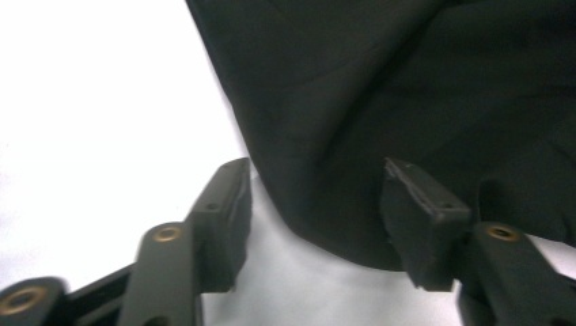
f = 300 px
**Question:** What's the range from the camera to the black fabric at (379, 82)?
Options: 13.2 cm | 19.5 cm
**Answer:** 13.2 cm

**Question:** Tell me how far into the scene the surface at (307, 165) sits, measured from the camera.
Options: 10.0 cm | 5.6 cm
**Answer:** 10.0 cm

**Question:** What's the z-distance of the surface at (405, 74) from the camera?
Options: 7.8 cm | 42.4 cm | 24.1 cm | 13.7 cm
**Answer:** 13.7 cm

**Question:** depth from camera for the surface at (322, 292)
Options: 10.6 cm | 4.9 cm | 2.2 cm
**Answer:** 10.6 cm

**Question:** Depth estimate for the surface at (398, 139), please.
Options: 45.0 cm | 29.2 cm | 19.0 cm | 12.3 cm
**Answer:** 12.3 cm

